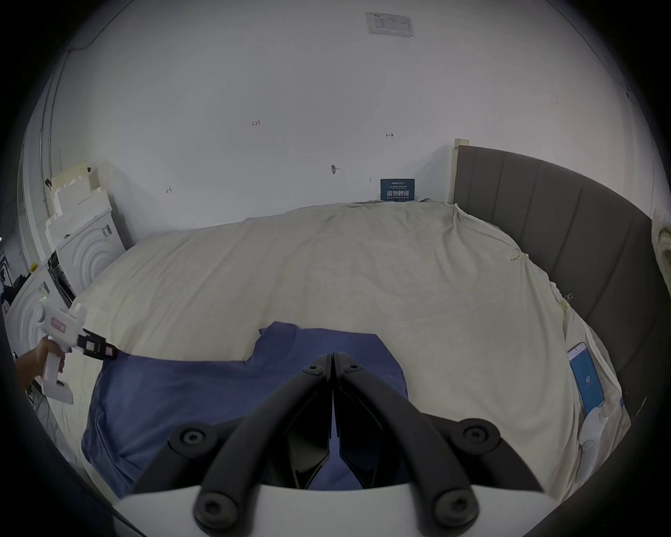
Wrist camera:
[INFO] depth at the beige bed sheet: 28.1 cm
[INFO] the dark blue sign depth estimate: 90.6 cm
